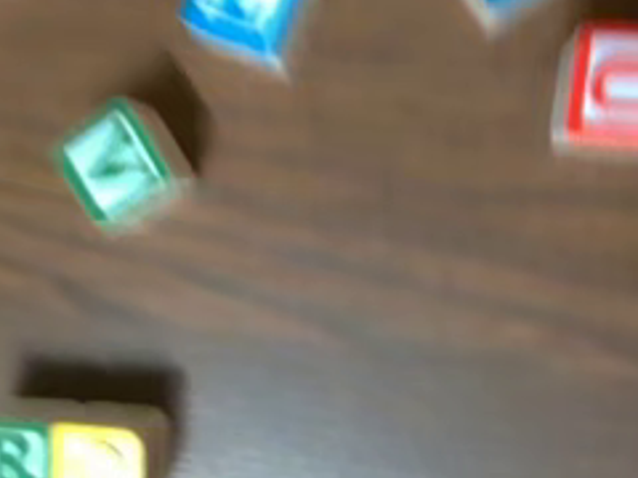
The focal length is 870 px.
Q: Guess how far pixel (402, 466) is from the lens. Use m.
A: 0.285
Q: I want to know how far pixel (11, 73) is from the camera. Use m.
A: 0.297
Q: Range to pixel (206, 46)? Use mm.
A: 288
